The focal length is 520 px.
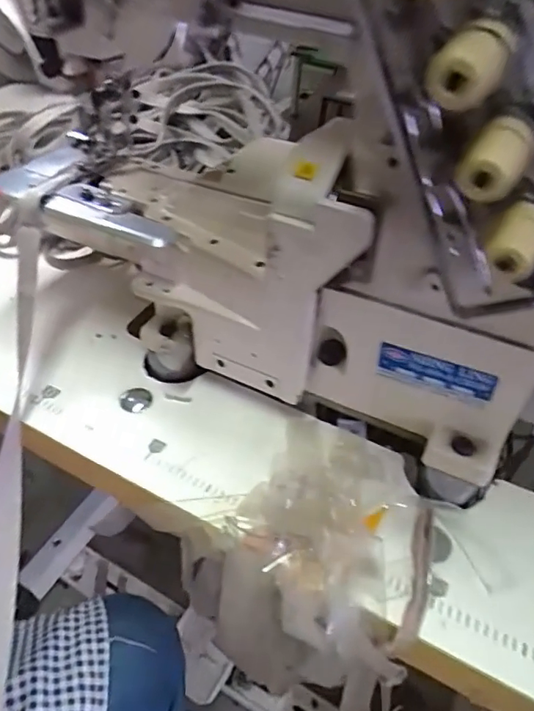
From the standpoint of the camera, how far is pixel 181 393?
397mm

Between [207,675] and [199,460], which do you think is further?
[207,675]

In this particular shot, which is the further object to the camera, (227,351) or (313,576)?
(227,351)

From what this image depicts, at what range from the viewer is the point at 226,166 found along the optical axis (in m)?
0.412

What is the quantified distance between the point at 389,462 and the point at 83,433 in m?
0.216

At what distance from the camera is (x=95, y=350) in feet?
1.410

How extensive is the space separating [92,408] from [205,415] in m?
0.084

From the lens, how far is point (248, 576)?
30.8 cm

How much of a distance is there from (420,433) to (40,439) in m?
0.267

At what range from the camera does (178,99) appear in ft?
1.743

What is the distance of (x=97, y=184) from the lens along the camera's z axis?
38.8 centimetres

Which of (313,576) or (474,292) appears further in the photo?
(313,576)

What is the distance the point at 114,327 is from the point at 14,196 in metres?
0.126

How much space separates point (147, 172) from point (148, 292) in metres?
0.108

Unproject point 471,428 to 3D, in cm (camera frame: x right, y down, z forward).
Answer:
(12.9, 4.6, 32.7)

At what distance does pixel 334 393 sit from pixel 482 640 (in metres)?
0.171

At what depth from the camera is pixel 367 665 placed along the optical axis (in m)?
0.285

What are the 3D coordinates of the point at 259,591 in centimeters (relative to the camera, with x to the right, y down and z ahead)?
(-0.5, 14.2, 30.9)

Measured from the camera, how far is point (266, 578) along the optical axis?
30.3cm

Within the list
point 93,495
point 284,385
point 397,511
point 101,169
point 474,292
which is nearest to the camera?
point 474,292

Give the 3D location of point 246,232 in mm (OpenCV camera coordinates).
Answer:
(-13, -80, 335)

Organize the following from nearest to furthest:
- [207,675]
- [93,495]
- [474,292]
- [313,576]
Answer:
[474,292] < [313,576] < [207,675] < [93,495]

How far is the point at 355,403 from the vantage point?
36.7 centimetres
